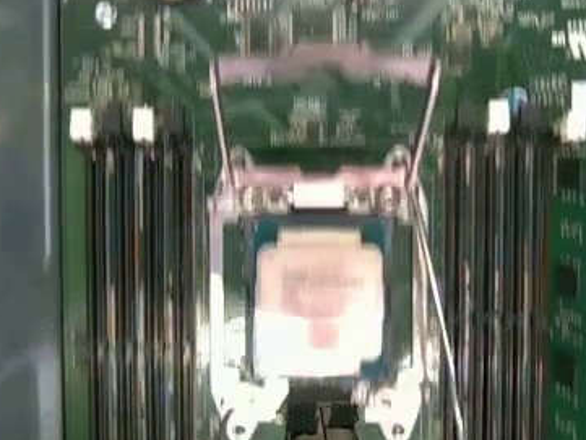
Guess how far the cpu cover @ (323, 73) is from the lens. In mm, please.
220 mm, roughly.
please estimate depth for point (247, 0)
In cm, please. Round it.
Point (247, 0) sits about 22 cm away.
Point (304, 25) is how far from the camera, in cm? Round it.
Roughly 22 cm from the viewpoint.
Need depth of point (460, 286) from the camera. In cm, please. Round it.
It's 23 cm away.
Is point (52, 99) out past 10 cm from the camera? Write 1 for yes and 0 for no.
1
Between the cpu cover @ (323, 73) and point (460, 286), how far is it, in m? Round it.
Close to 0.09 m.
